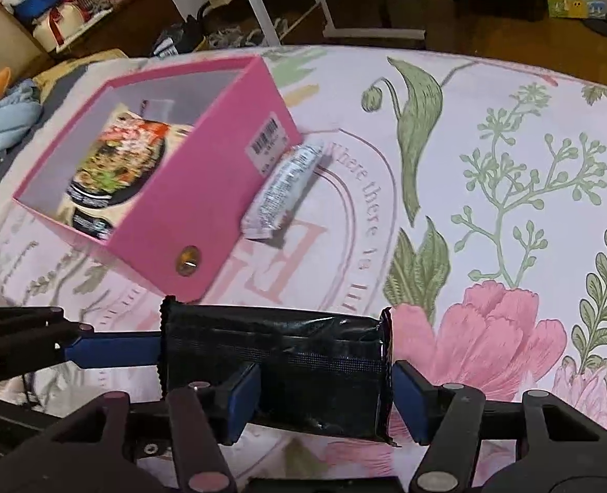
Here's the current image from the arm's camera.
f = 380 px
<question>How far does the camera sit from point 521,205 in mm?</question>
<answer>about 263 mm</answer>
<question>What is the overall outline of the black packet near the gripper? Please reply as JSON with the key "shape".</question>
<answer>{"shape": "rectangle"}</answer>
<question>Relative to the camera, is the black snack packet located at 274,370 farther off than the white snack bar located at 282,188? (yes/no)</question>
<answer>no</answer>
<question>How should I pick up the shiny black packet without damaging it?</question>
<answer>Grip it gently around its middle so you don't crush what's inside or tear the wrapper.</answer>
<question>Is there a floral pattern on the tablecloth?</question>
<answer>Yes, it has flowers and leaves.</answer>
